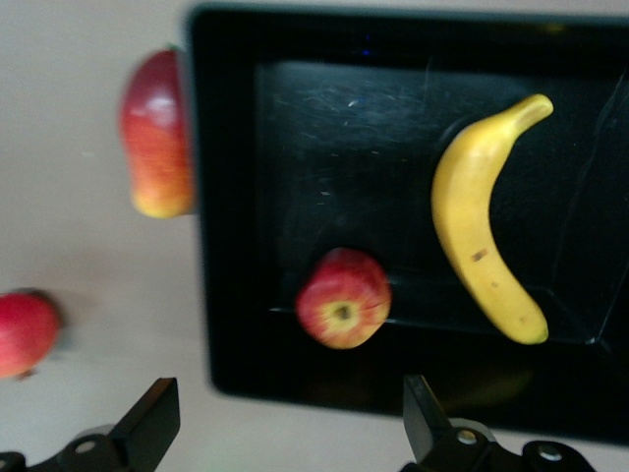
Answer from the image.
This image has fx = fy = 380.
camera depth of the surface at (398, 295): 33.4 cm
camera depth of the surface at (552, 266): 30.6 cm
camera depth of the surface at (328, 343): 28.4 cm
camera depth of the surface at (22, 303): 34.7 cm
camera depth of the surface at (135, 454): 11.4 cm
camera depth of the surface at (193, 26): 18.2 cm
